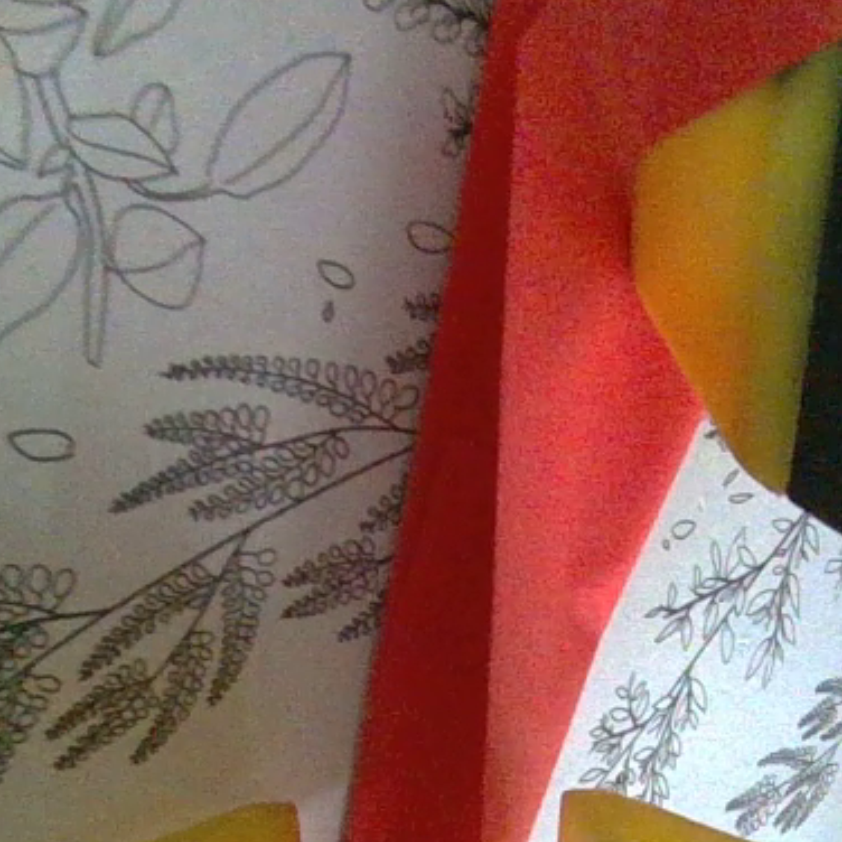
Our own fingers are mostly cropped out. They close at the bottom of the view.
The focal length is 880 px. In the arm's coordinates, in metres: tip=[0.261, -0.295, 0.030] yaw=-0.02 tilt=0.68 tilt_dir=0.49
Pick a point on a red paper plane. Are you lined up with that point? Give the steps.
Red paper plane: pixel (509, 496)
Going straight down, the gripper lands at: (372, 797)
Gap right in the picture ≈ 0.018 m
Gap up in the picture ≈ 0.035 m
Picture right, in the arm's axes = (cos(yaw), sin(yaw)) = (cos(-0.02), sin(-0.02)) = (1.000, -0.020)
Picture up, in the arm's axes = (-sin(yaw), cos(yaw)) = (0.020, 1.000)
Move = gap right · picture right + gap up · picture up = 0.018 · (1.000, -0.020) + 0.035 · (0.020, 1.000) = (0.019, 0.035) m
New position = tip + move = (0.261, -0.295) + (0.019, 0.035) = (0.280, -0.260) m
Length of the move = √(0.019² + 0.035²) = 0.040 m
Lined up (within 0.02 m)? 0.040 ≥ 0.02, so no
